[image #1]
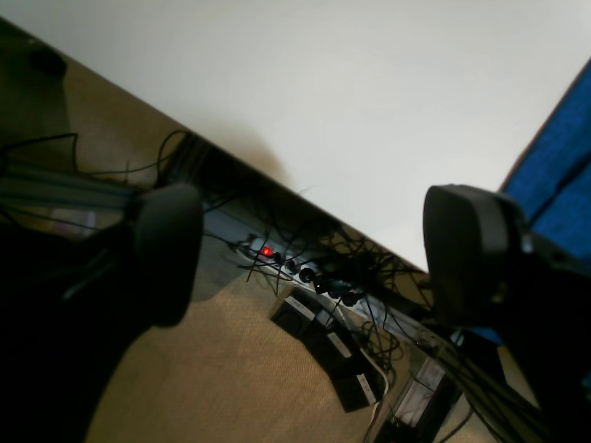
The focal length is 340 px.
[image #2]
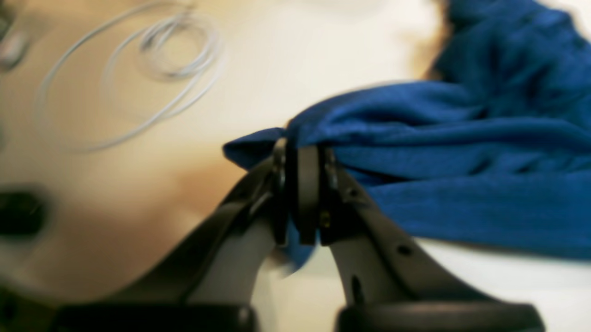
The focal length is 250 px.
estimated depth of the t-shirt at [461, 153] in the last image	20.5 cm.
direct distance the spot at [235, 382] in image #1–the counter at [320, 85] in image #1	95.6 cm.
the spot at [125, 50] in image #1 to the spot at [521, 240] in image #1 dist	22.0 cm.
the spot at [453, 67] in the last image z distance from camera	22.9 cm.
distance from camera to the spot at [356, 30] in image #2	29.7 cm.
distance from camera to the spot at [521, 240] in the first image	6.6 cm.
